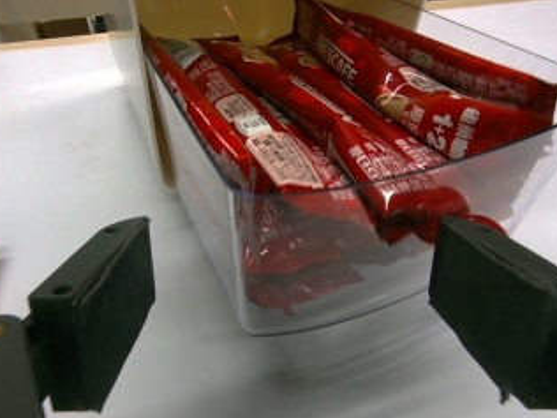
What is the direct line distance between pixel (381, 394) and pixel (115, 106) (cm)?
23.7cm
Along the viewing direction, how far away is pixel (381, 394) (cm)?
13.3cm
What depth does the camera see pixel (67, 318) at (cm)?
6.2cm
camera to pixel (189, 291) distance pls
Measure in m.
0.157m
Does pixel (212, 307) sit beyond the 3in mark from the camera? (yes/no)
yes
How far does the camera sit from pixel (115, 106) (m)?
0.259m
